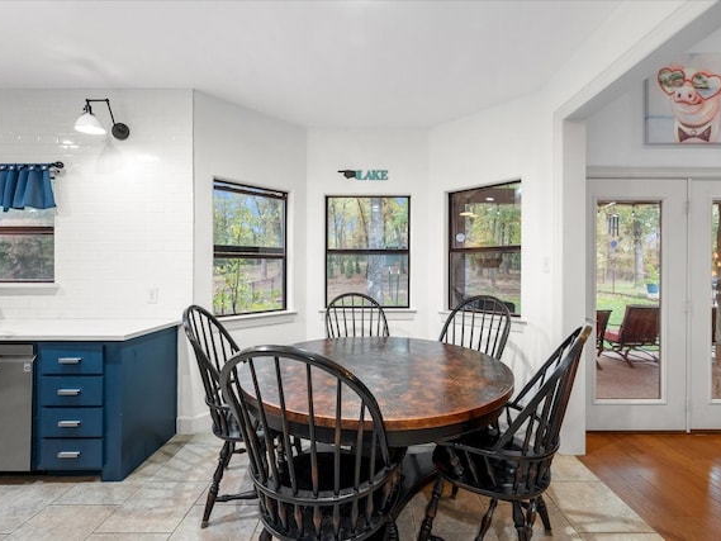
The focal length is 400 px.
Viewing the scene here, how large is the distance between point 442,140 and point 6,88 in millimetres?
3543

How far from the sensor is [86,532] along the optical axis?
1.84 metres

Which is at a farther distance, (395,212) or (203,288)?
(395,212)

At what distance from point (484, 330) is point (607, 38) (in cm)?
214

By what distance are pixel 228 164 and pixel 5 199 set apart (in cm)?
162

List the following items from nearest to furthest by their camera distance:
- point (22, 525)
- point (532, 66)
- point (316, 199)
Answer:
point (22, 525) < point (532, 66) < point (316, 199)

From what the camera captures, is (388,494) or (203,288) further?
(203,288)

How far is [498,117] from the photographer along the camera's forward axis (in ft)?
10.9

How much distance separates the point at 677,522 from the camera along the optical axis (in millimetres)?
2052

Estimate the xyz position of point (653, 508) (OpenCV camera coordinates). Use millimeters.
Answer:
(1547, 1263, 2163)

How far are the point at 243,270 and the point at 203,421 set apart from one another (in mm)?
1266

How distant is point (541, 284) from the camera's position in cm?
297

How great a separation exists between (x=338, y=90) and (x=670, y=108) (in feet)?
8.14

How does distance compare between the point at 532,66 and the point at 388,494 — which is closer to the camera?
the point at 388,494

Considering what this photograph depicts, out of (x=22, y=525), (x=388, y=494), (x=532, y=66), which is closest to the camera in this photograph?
(x=388, y=494)

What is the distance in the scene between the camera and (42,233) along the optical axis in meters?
2.98

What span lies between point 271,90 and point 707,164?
10.9 ft

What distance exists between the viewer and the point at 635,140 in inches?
120

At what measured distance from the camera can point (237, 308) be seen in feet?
11.2

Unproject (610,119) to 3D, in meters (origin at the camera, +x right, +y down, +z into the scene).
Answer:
(1.85, -1.12, 3.02)

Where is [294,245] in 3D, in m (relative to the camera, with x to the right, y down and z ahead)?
(-0.62, -0.24, 3.71)

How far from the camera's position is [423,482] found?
2.10 metres

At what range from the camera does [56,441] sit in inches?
89.0
